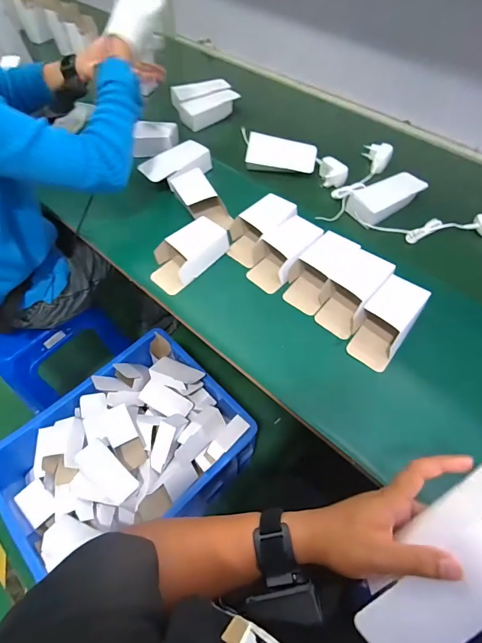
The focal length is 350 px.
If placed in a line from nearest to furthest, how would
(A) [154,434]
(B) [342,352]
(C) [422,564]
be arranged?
(C) [422,564] → (B) [342,352] → (A) [154,434]

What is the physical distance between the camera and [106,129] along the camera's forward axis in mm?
568

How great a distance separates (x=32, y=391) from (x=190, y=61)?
45.88 inches

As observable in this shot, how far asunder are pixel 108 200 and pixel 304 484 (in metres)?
0.814

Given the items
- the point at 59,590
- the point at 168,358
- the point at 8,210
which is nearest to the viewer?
the point at 59,590

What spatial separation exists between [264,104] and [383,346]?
0.915m

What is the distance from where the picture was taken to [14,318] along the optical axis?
781mm

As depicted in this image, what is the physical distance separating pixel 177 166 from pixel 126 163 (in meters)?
0.141

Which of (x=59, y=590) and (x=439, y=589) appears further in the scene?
(x=439, y=589)

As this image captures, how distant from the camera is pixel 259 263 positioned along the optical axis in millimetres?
626

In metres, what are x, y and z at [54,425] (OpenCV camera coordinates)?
(-0.472, 0.263, 0.881)

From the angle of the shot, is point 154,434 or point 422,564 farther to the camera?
point 154,434

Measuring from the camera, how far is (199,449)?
2.772 ft

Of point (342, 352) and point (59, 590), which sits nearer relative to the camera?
point (59, 590)

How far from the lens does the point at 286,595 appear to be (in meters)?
0.319

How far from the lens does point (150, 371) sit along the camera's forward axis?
3.028ft

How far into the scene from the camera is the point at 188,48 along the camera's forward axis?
3.778ft

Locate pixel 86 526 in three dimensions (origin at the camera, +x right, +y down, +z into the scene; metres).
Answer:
(-0.343, 0.455, 0.774)

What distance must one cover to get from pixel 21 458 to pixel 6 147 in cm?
74.7

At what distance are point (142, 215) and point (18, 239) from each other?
237mm

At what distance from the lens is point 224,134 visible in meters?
0.910

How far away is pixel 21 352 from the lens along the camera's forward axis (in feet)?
2.882

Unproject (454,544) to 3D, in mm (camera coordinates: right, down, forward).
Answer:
(178, 186, 291)
